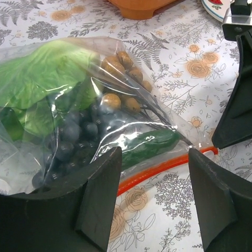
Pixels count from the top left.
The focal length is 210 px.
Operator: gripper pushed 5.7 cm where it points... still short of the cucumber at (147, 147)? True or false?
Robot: False
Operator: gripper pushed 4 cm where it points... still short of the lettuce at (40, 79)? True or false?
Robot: True
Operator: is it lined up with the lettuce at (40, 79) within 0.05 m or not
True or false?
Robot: False
